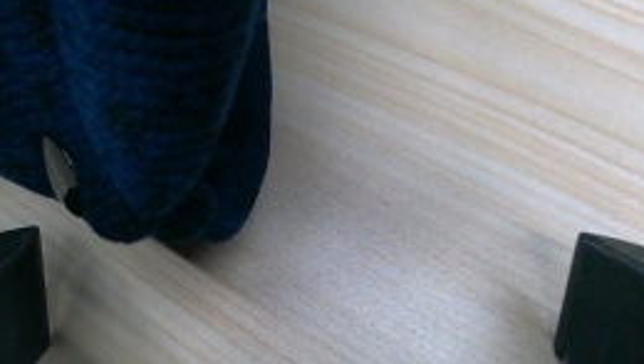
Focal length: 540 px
(1) Which one is more in the foreground, the point at (206, 234) or the point at (283, 87)?
Solution: The point at (206, 234)
(2) Which one is more in the foreground, the point at (335, 48) or the point at (323, 286)?
Solution: The point at (323, 286)
(3) At what distance from the camera does the point at (585, 206) appear?
Solution: 4.7 inches
(4) I'd like to know the distance between the point at (335, 48) and the point at (585, 206).
Solution: 2.6 inches
(5) Please tell me the depth of the point at (246, 246) as seen from the camera.
Solution: 4.2 inches
(6) Find the distance between the point at (310, 286) and the camera.
Solution: 4.1 inches
